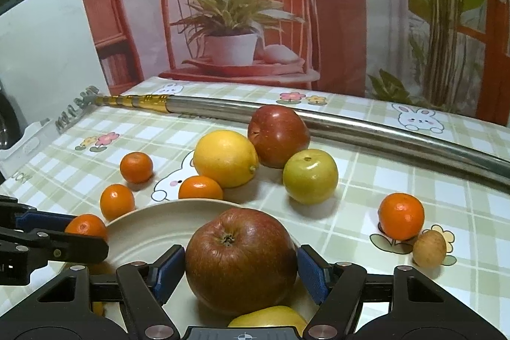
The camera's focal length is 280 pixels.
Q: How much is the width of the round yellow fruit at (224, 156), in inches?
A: 2.4 in
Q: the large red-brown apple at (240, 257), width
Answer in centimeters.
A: 5.5 cm
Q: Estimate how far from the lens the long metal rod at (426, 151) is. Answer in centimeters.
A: 24.5 cm
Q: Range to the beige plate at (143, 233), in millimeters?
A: 221 mm
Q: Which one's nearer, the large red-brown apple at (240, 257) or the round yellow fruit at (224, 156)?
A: the large red-brown apple
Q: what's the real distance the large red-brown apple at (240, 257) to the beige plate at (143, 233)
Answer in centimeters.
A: 12.9 cm
